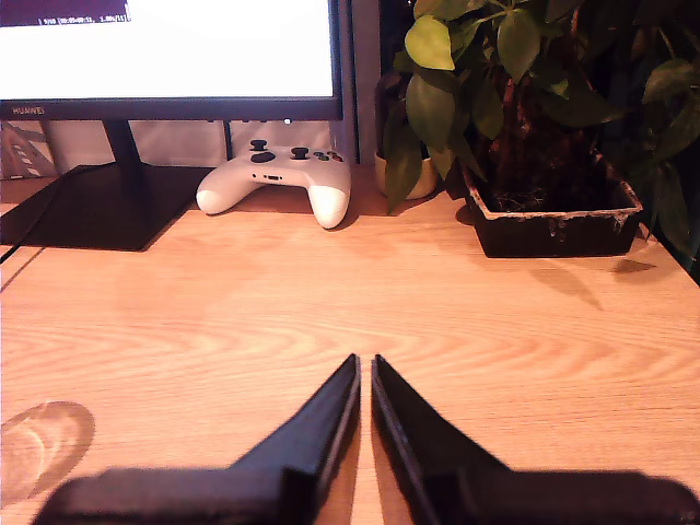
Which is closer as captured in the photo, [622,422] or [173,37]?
[622,422]

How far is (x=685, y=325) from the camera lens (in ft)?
1.103

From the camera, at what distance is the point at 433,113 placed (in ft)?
1.258

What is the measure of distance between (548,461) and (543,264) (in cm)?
18.9

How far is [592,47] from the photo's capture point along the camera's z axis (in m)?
0.366

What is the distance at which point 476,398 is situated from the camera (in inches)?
11.48

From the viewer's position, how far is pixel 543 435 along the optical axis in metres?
0.268

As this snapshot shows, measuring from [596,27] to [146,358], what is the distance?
0.389 meters

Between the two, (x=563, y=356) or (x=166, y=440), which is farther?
(x=563, y=356)

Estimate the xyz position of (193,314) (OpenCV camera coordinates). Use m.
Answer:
(-0.122, 0.039, 0.373)

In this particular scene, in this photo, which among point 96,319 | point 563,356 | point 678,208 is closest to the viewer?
point 563,356

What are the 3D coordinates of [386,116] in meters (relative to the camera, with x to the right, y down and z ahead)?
(0.030, -0.147, 0.500)

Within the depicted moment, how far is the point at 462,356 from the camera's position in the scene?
0.322 m

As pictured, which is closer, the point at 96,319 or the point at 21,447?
the point at 21,447

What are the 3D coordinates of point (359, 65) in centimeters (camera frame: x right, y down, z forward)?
(0.3, -22.0, 55.4)

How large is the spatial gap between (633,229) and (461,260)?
0.134 meters

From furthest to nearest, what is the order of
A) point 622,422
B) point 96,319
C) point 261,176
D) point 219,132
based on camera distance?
point 219,132
point 261,176
point 96,319
point 622,422

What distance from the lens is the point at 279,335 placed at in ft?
1.144

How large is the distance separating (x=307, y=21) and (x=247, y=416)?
0.281 metres

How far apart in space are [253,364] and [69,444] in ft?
0.359

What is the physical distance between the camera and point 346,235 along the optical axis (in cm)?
46.4

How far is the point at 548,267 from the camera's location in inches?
15.85

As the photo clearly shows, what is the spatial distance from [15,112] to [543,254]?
0.480m
